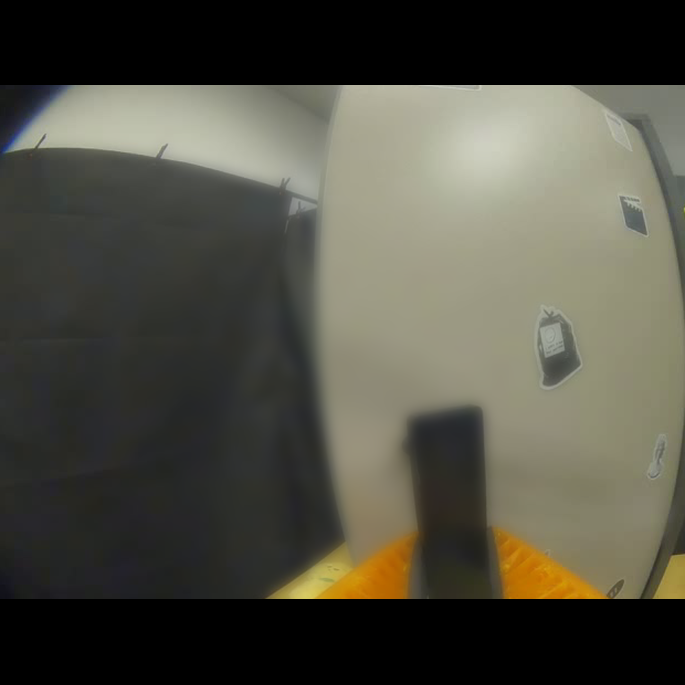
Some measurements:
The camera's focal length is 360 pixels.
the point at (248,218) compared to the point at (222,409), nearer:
The point at (222,409)
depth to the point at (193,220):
44 inches
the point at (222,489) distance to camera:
40 inches
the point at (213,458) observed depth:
41 inches
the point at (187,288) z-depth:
43 inches
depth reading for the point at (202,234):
45 inches
